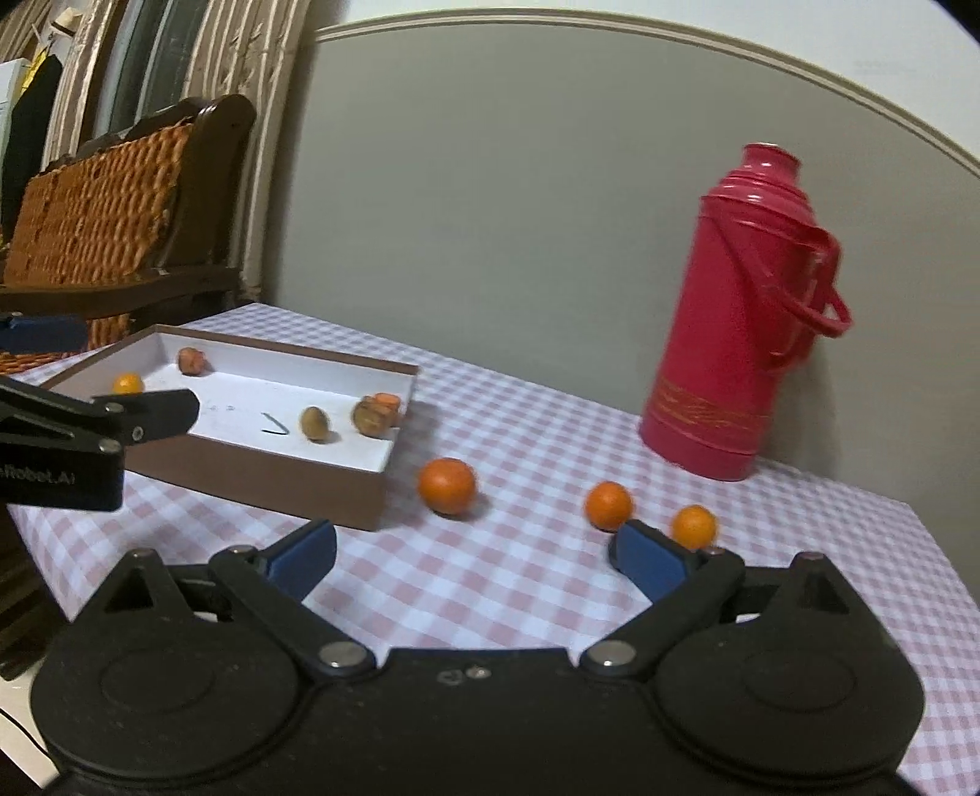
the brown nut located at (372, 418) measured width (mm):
35
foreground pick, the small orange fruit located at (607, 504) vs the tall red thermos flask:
small orange fruit
